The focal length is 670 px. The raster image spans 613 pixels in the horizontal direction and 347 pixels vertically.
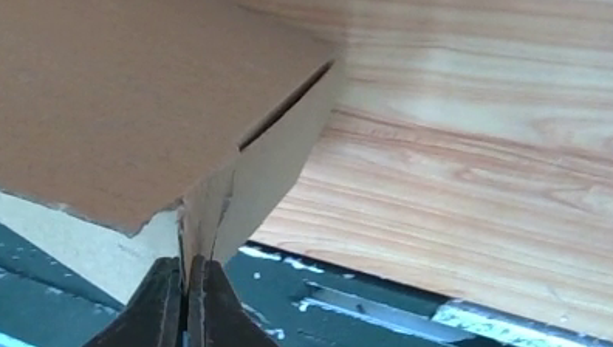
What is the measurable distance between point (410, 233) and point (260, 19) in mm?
97

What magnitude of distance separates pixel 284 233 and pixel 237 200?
0.396ft

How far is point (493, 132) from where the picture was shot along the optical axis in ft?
0.76

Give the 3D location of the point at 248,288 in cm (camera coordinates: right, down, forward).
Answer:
(-2.6, 5.2, 29.7)

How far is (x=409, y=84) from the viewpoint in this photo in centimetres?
23.2

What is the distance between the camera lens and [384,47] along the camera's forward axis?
228 mm

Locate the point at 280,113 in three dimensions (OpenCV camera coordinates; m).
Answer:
(-0.007, -0.015, 0.173)

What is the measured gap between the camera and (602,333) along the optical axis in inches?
10.02

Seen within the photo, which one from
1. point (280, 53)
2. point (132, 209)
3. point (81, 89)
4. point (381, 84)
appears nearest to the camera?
point (132, 209)

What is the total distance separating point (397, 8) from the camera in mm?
221

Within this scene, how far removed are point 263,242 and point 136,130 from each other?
14.8cm

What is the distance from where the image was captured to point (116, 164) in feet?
0.43

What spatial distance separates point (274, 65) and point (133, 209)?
0.267 ft

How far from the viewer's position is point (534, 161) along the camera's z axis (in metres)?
0.23

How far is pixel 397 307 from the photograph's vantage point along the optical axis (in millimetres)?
276

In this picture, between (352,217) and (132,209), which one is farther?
(352,217)

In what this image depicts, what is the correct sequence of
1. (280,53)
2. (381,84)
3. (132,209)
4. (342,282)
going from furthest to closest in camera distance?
(342,282)
(381,84)
(280,53)
(132,209)

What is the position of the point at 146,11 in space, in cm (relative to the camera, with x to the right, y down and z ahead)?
(-4.8, -4.9, 19.7)

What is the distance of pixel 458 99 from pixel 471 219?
1.79 inches

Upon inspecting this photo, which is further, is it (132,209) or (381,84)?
(381,84)

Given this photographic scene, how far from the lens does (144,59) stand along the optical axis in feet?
0.56

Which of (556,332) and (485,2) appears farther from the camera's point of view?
(556,332)
